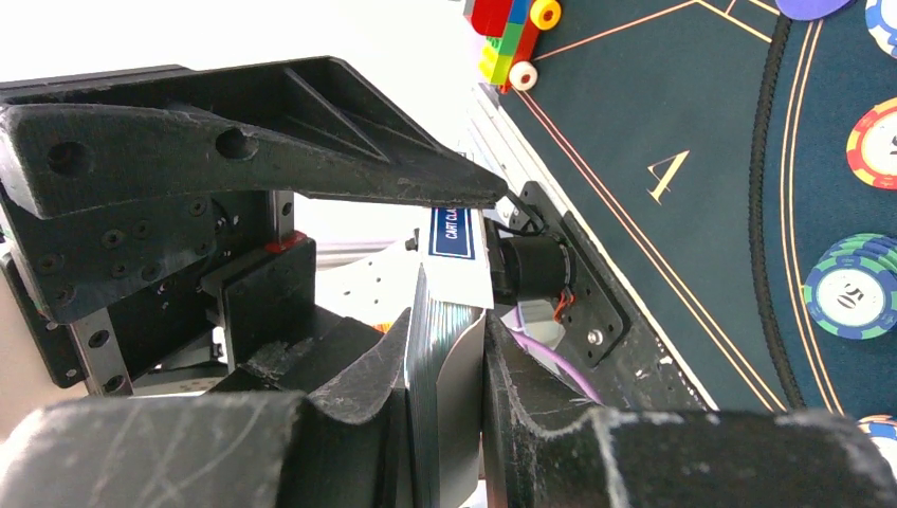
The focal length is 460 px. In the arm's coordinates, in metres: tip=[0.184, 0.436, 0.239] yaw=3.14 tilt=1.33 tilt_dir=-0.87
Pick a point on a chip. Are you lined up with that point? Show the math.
Chip: pixel (873, 137)
Where the gripper would land, going straight down: (835, 316)
Gap right in the picture ≈ 0.017 m
Gap up in the picture ≈ 0.083 m
Picture right, in the arm's axes = (cos(yaw), sin(yaw)) = (cos(3.14), sin(3.14)) = (-1.000, 0.002)
Picture up, in the arm's axes = (-sin(yaw), cos(yaw)) = (-0.002, -1.000)
Move = gap right × picture right + gap up × picture up = 0.017 × (-1.000, 0.002) + 0.083 × (-0.002, -1.000) = (-0.017, -0.083) m
Goal = tip + move = (0.184, 0.436) + (-0.017, -0.083) = (0.167, 0.353) m
Distance to move = √((-0.017)² + (-0.083)²) = 0.085 m
Lined up (within 0.02 m)? 0.085 ≥ 0.02, so no
